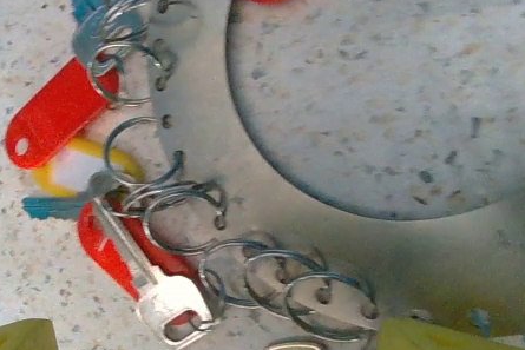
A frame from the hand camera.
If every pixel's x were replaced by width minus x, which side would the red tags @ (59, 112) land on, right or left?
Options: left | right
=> right
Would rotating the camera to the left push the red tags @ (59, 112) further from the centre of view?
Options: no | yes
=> no
